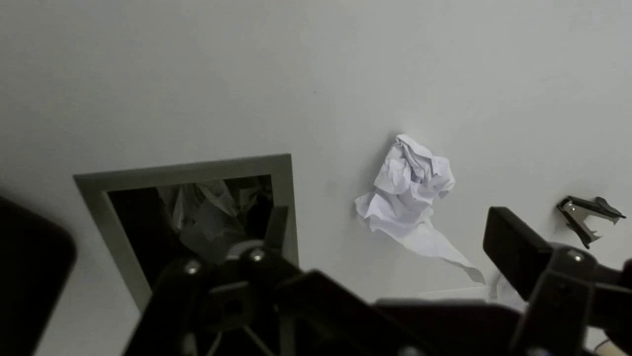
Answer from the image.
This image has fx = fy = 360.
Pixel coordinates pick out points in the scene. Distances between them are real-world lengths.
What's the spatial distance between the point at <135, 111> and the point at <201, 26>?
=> Roughly 75mm
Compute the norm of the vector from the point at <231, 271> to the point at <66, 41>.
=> Roughly 199mm
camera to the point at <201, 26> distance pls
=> Roughly 226mm
